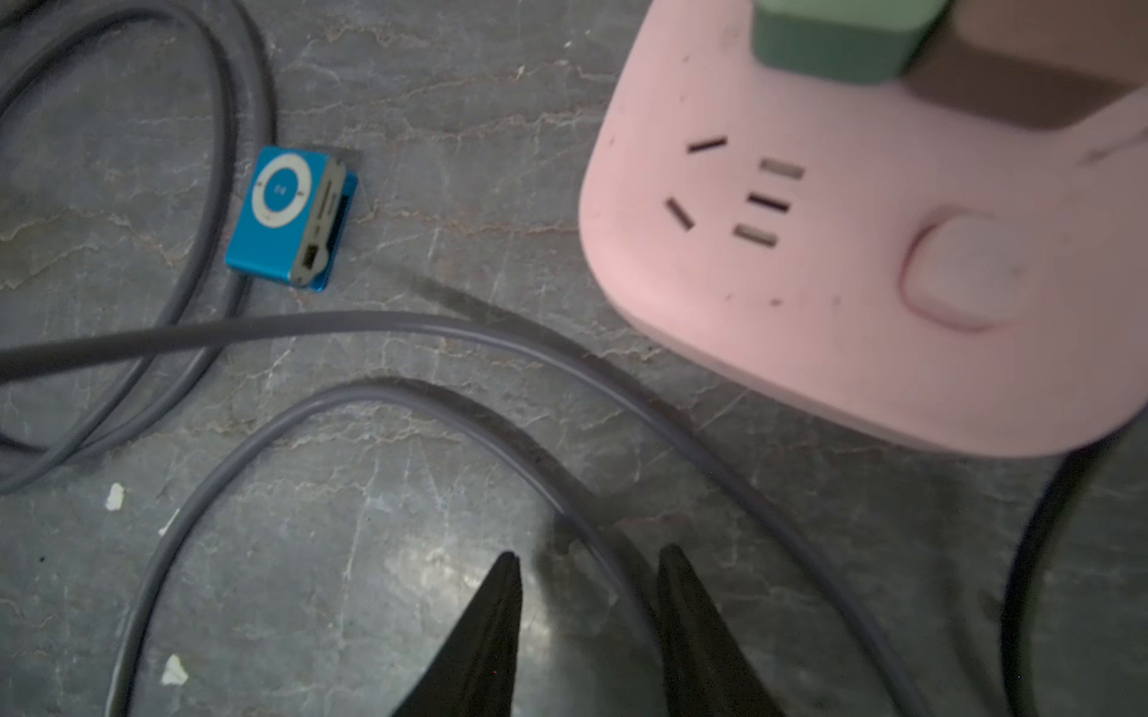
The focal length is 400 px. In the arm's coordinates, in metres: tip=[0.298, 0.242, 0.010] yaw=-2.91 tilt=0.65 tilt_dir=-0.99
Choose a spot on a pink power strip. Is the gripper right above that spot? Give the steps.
Pink power strip: at (871, 297)
Where the gripper would land: (587, 574)
Error right in the image ≈ 0.055 m
Error up in the image ≈ 0.055 m
Image right, in the arm's axes = (cos(yaw), sin(yaw)) = (cos(-2.91), sin(-2.91)) = (-0.973, -0.230)
Image up, in the arm's axes = (-sin(yaw), cos(yaw)) = (0.230, -0.973)
Move = error right × image right + error up × image up = 0.055 × (-0.973, -0.230) + 0.055 × (0.230, -0.973) = (-0.041, -0.066) m
New position = tip + move = (0.298, 0.242) + (-0.041, -0.066) = (0.257, 0.176) m
Length of the move = √((-0.041)² + (-0.066)²) = 0.078 m
Lined up (within 0.02 m)? 0.078 ≥ 0.02, so no
